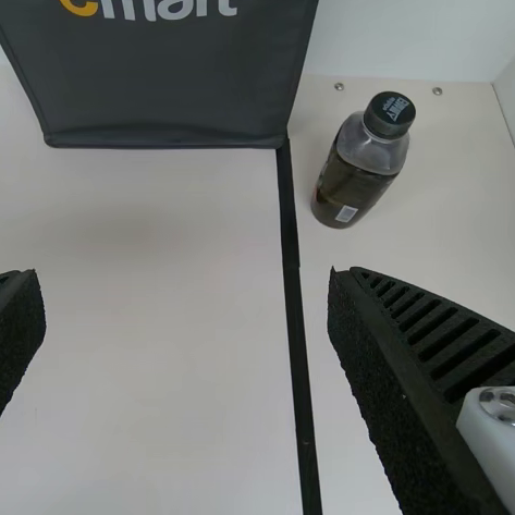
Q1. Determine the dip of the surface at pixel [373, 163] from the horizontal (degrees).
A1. 63°.

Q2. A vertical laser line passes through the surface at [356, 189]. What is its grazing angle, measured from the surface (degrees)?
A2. 3°.

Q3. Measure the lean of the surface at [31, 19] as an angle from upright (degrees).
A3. 2°.

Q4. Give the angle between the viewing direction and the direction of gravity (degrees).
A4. 26°.

